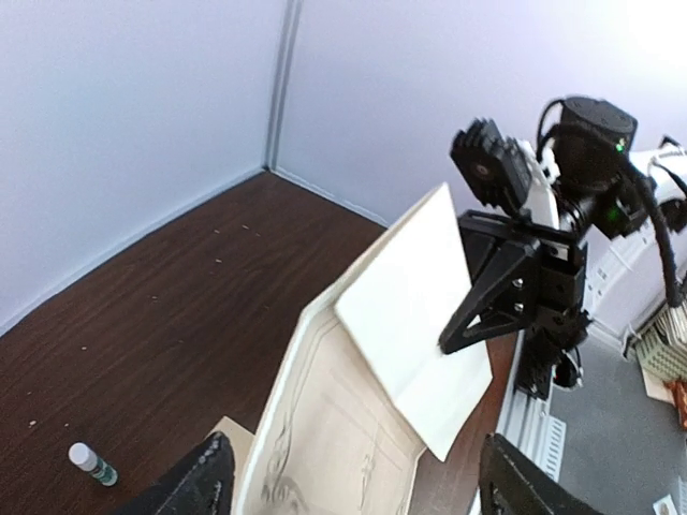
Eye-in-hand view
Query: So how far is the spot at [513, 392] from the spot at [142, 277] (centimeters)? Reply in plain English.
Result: Around 65.4 cm.
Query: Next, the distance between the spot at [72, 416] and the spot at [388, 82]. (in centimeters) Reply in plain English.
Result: My estimate is 80.4 cm.
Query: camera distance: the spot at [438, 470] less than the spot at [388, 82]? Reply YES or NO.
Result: YES.
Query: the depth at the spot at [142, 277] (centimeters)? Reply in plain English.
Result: It's 54.4 cm away.
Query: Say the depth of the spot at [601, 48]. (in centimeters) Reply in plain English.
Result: Its depth is about 45.3 cm.
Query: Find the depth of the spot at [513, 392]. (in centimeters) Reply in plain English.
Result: 53.9 cm or so.
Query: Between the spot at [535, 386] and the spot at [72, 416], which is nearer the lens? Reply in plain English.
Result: The spot at [72, 416] is nearer.
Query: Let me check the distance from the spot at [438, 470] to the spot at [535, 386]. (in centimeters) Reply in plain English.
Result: 24.2 cm or so.
